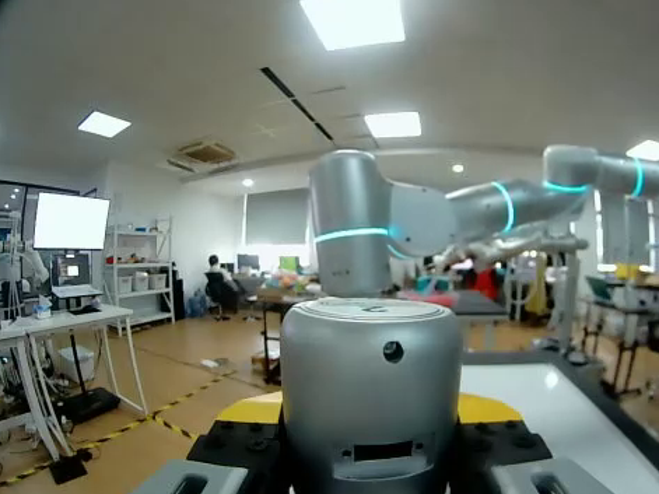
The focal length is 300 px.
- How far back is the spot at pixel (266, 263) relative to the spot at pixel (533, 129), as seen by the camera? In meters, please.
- 2.65 m behind.
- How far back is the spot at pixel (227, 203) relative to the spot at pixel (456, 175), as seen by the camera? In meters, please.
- 1.37 m behind.
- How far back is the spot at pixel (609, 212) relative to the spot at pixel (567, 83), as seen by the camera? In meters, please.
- 1.52 m behind.
